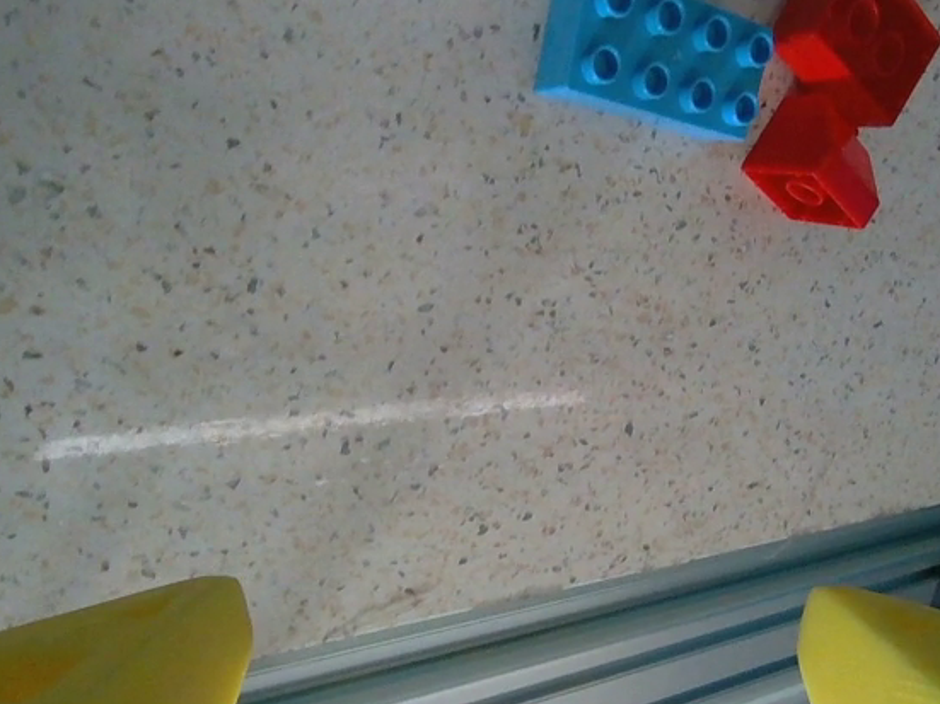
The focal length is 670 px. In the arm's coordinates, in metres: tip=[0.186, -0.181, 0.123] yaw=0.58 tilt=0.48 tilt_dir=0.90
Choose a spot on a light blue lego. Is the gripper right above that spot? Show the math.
Light blue lego: pixel (640, 50)
Spot straight below the gripper: (348, 379)
Gap right in the picture ≈ 0.079 m
Gap up in the picture ≈ 0.087 m
Picture right, in the arm's axes = (cos(yaw), sin(yaw)) = (cos(0.58), sin(0.58)) = (0.836, 0.548)
Picture up, in the arm's axes = (-sin(yaw), cos(yaw)) = (-0.548, 0.836)
Move = gap right * picture right + gap up * picture up = 0.079 * (0.836, 0.548) + 0.087 * (-0.548, 0.836) = (0.018, 0.116) m
Goal = tip + move = (0.186, -0.181) + (0.018, 0.116) = (0.204, -0.065) m
Distance to move = sqrt(0.018^2 + 0.116^2) = 0.117 m
Lined up (within 0.02 m)? 0.117 >= 0.02, so no
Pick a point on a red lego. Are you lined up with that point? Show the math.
Red lego: pixel (857, 38)
Spot straight below the gripper: (348, 379)
Gap right in the picture ≈ 0.155 m
Gap up in the picture ≈ 0.094 m
Picture right, in the arm's axes = (cos(yaw), sin(yaw)) = (cos(0.58), sin(0.58)) = (0.836, 0.548)
Picture up, in the arm's axes = (-sin(yaw), cos(yaw)) = (-0.548, 0.836)
Move = gap right * picture right + gap up * picture up = 0.155 * (0.836, 0.548) + 0.094 * (-0.548, 0.836) = (0.078, 0.164) m
Goal = tip + move = (0.186, -0.181) + (0.078, 0.164) = (0.264, -0.017) m
Distance to move = sqrt(0.078^2 + 0.164^2) = 0.182 m
Lined up (within 0.02 m)? 0.182 >= 0.02, so no
